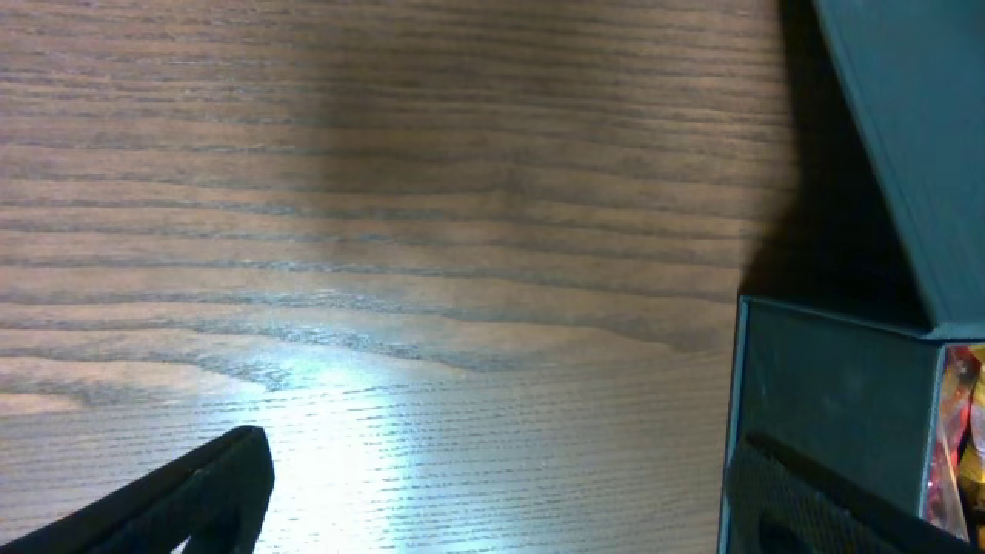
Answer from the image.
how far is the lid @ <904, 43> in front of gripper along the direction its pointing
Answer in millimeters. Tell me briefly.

Something like 117 mm.

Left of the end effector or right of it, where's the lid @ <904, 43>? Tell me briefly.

Going by the photo, right.

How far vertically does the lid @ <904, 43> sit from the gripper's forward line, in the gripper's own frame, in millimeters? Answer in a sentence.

Jog 70 mm up.

